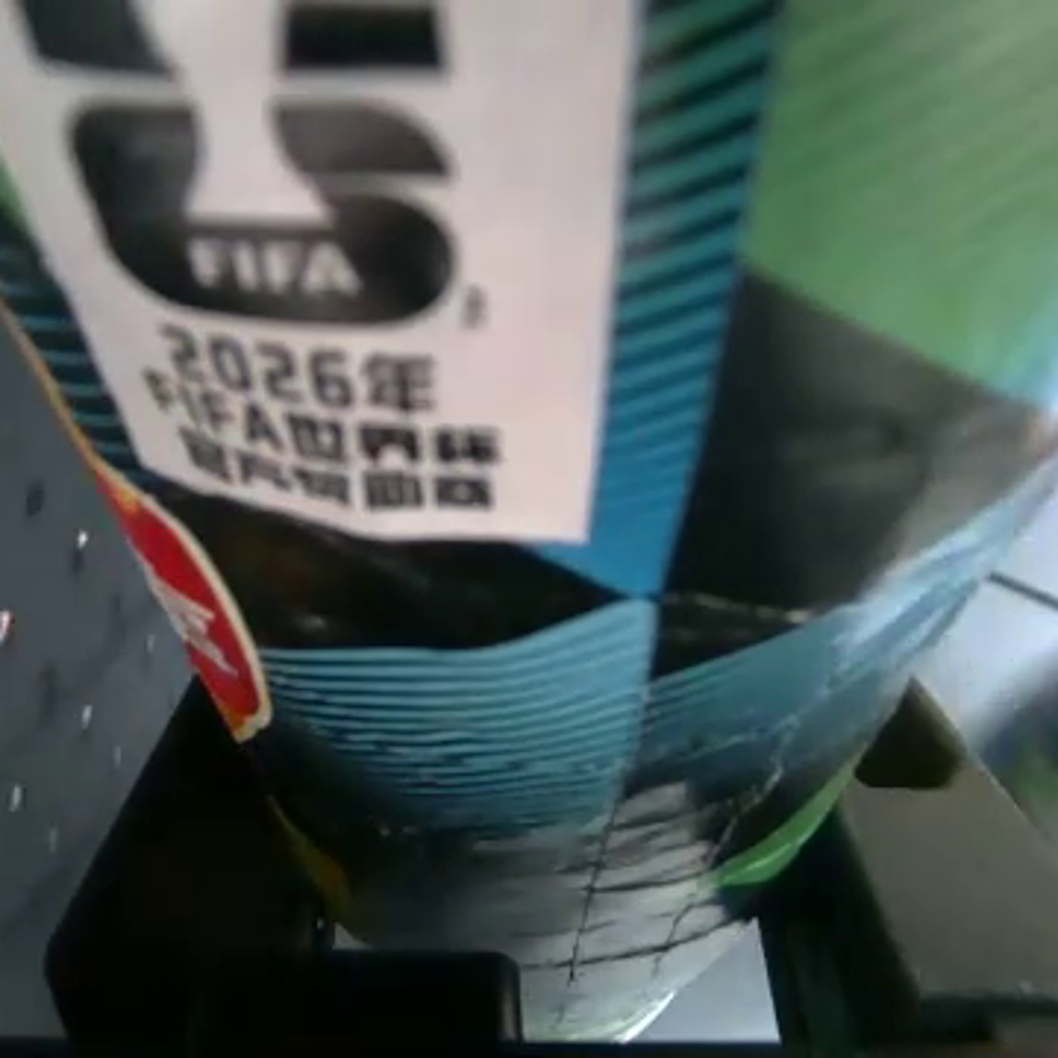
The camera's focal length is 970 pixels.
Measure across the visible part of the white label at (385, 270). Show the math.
True size ≈ 2.4 cm
Edges: (54, 270), (612, 270)
Apparent size = 612 − 54 = 558 px
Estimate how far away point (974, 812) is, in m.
0.081
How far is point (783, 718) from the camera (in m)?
0.060
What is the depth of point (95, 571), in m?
0.248
